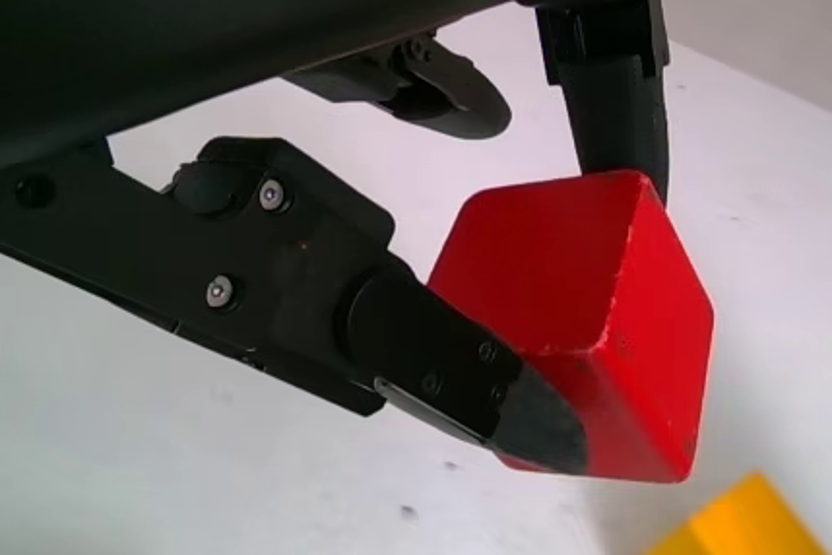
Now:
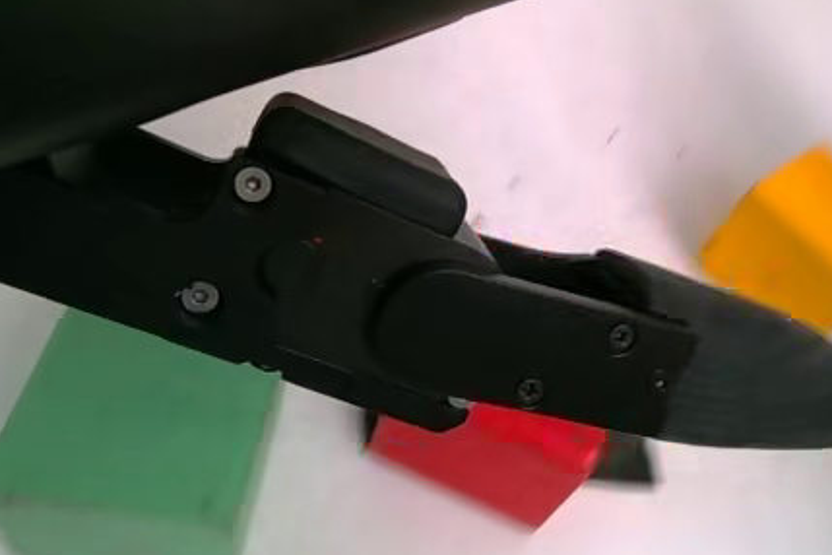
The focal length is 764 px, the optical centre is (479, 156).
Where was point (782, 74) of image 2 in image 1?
[731, 301]
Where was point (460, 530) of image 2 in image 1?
out of view
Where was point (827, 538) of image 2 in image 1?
out of view
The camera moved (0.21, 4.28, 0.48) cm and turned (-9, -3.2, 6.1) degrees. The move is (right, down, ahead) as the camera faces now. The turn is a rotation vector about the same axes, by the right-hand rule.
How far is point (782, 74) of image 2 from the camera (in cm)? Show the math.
Match in image 1: (731, 301)
Lens distortion: small
Without the rotation = (731, 301) rotated by (9, 3.2, -6.1) degrees = (783, 151)
Parallax in y = 151 - 74 = 77 px
Pixels from centre = 151 - 156 = -5 px
Depth = (focal length × move down - pixels from centre × move ahead) / parallax = (764 × 4.28 - (-5) × 0.48) / 77 = (3269.92 - (-2.4)) / 77 = 3272.32 / 77 = 42.5 cm
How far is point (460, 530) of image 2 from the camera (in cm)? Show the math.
Match in image 1: out of view, so can't triangulate
Estimated depth ≈ 20.8 cm
